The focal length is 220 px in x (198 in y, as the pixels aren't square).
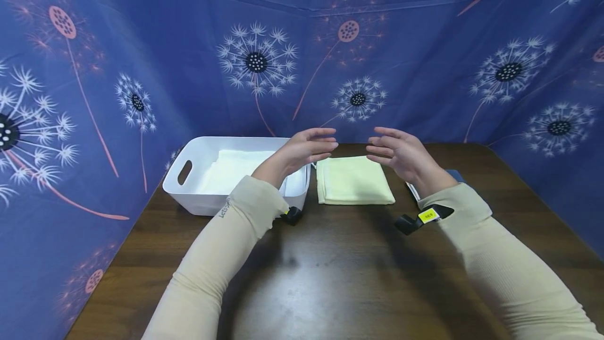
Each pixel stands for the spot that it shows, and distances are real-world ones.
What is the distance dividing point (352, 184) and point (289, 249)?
0.802 ft

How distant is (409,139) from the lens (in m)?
0.37

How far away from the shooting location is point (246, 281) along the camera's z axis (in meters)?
0.43

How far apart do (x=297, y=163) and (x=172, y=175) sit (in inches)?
11.67

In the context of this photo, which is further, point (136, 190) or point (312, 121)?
point (312, 121)

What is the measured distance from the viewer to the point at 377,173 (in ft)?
2.00

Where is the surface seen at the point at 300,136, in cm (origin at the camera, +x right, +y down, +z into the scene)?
(0.8, -6.5, 38.3)

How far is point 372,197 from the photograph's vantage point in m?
0.55

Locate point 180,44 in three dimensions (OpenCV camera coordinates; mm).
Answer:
(-257, -308, 485)

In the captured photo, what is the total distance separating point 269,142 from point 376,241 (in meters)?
0.40

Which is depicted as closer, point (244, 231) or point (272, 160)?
point (244, 231)

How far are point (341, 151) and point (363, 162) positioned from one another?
0.08 meters

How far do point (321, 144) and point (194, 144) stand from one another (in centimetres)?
35.6

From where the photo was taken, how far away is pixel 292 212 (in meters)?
0.35

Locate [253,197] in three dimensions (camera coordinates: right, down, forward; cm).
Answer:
(-5.9, 4.1, 30.5)

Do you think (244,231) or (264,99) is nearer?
(244,231)

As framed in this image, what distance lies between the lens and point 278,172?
34.3 cm

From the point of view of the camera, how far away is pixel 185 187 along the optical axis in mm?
515

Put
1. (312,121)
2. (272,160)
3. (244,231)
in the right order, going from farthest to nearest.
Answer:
(312,121) → (272,160) → (244,231)

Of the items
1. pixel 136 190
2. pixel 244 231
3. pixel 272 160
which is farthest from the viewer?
pixel 136 190

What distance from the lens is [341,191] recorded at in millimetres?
559

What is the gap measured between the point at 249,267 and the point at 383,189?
0.38 metres

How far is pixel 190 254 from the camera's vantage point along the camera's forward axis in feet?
0.88
